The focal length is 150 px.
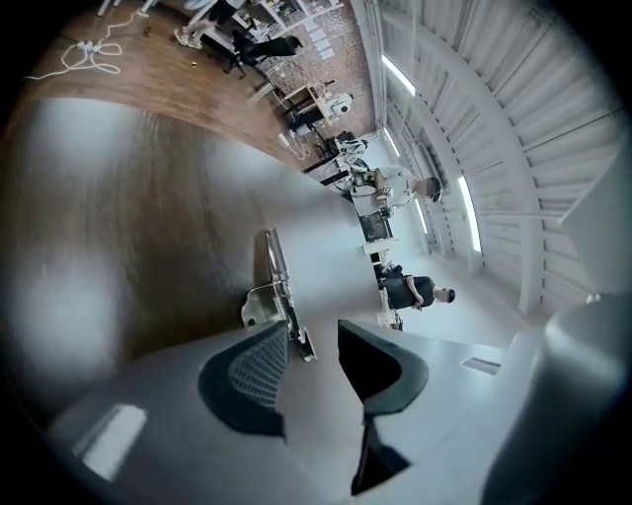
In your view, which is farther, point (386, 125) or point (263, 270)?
point (386, 125)

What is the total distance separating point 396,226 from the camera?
4660 mm

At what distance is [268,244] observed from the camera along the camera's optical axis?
0.173 metres

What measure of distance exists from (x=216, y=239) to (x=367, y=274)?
780 millimetres

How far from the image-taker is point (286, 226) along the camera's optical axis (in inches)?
8.86

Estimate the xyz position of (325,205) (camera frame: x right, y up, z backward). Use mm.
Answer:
(28, 130, -429)

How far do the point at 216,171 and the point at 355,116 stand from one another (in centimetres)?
602.7

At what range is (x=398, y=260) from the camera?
4608 mm

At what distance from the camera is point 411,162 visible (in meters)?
3.925

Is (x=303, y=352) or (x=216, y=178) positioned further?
(x=303, y=352)

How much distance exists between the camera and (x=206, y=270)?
4.05 inches

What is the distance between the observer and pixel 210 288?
0.102m

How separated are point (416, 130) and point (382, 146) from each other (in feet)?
4.588

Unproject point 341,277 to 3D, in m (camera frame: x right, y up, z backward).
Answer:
(0.068, -0.075, -0.391)

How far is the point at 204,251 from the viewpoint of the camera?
10.6cm

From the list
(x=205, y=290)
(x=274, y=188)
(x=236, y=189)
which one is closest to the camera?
(x=205, y=290)

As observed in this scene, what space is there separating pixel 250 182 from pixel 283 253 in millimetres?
104

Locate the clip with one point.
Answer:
[275, 287]
